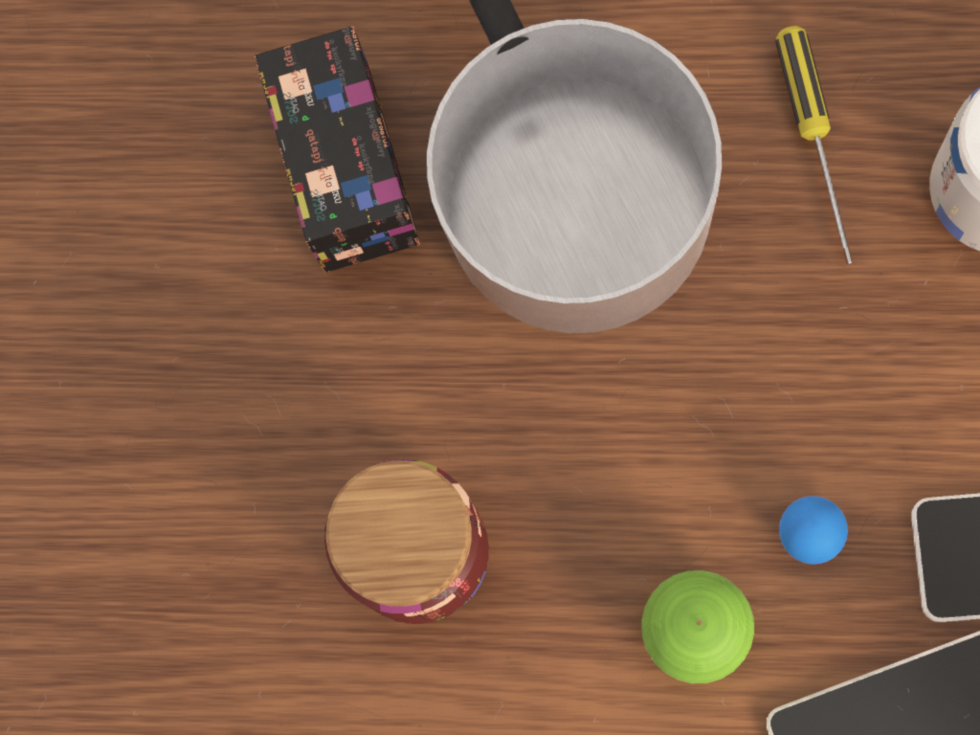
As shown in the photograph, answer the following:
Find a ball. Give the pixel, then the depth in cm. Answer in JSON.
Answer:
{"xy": [812, 529], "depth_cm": 120.6}

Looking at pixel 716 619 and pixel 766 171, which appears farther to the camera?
pixel 766 171

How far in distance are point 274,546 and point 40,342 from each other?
198mm

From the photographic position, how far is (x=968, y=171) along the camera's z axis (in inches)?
46.27

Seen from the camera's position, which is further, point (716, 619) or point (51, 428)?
point (51, 428)

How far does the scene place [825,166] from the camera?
1.275m

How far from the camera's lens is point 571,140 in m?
1.298

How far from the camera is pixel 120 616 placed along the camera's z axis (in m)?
1.265

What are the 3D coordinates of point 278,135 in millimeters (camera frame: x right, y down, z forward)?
(-125, -137, 1233)

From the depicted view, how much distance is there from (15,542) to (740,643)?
0.445 meters

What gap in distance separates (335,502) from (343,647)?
0.131m

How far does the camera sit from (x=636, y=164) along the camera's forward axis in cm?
129.2

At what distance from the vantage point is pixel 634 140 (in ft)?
4.248

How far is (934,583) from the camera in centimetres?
122.6

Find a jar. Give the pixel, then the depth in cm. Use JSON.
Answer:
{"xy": [407, 542], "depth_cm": 115.2}

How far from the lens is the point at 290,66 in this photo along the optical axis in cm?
124.1

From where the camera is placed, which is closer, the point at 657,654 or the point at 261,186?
the point at 657,654

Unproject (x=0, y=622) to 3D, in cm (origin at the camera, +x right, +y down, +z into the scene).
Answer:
(-29.8, 15.5, 126.9)

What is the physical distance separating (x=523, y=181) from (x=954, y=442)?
307 mm
